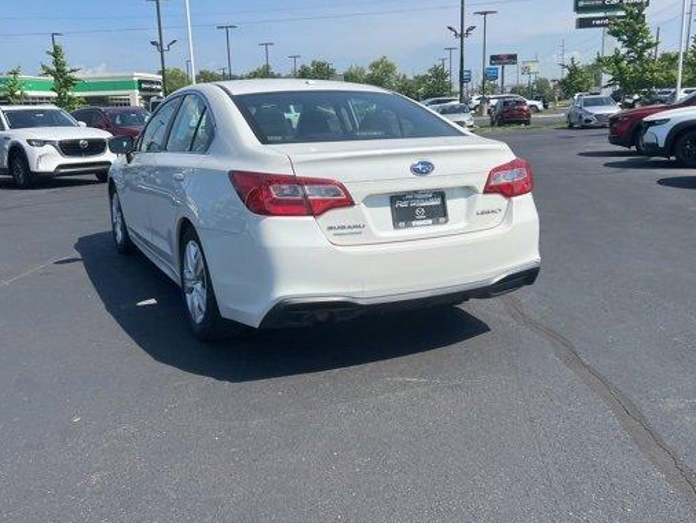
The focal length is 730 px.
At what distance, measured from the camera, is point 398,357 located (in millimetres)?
4387

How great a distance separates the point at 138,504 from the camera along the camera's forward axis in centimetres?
291

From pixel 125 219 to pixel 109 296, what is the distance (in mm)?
1170

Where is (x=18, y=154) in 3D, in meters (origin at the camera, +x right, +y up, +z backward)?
(-6.60, 2.14, -14.39)

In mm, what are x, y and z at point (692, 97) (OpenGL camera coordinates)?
(7376, 3523, -15854)

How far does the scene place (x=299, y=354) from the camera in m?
4.46

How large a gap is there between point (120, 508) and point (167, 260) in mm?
2665

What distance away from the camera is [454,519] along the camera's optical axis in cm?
278

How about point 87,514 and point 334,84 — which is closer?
point 87,514

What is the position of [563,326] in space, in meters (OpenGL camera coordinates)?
(1.43, -0.43, -4.90)

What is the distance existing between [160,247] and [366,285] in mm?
2214

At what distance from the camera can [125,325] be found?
5.14 metres

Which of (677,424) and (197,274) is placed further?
(197,274)

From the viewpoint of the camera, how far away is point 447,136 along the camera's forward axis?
4.55 m

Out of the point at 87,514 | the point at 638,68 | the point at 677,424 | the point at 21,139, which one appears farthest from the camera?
the point at 638,68

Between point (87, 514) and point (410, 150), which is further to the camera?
point (410, 150)

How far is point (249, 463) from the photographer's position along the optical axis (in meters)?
3.21

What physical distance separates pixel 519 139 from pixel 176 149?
2327 centimetres

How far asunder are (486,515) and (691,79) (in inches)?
2689

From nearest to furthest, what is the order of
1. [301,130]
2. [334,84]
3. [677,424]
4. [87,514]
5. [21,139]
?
[87,514] → [677,424] → [301,130] → [334,84] → [21,139]

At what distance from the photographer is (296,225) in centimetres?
378

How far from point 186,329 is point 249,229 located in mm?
1435

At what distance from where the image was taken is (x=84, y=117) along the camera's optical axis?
1906 centimetres
